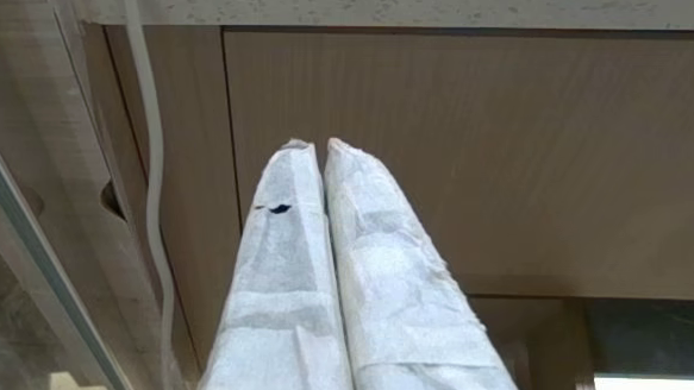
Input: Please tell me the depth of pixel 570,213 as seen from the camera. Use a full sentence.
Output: Seen from the camera, pixel 570,213 lies at a depth of 20.9 in.
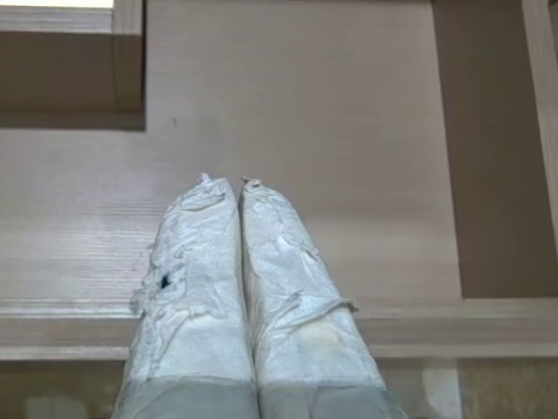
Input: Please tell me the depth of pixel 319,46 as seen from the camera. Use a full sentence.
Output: Seen from the camera, pixel 319,46 lies at a depth of 20.7 in.
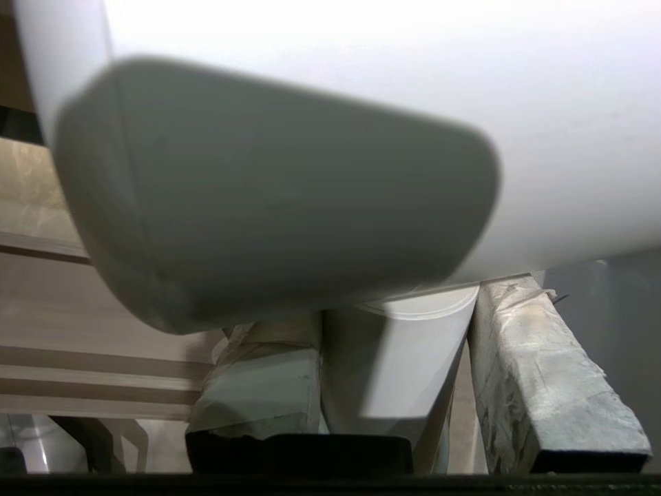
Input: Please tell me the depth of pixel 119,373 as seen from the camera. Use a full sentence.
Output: Seen from the camera, pixel 119,373 lies at a depth of 27.5 in.
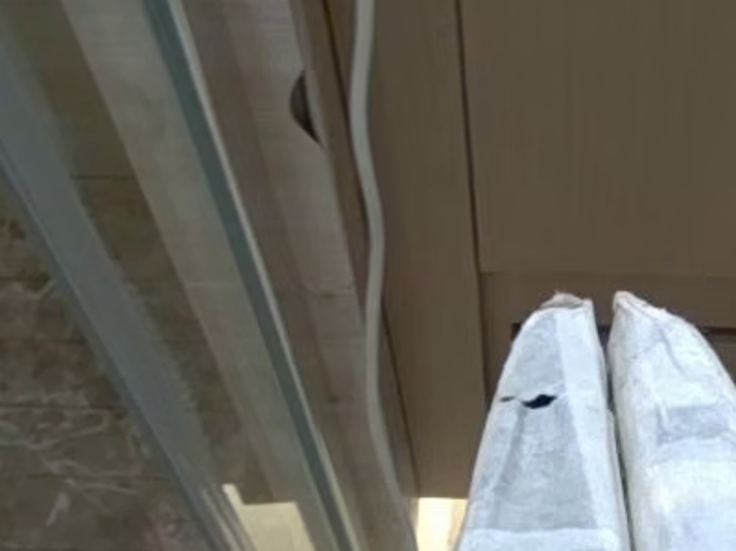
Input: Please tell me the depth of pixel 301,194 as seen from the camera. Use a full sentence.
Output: Seen from the camera, pixel 301,194 lies at a depth of 22.0 in.
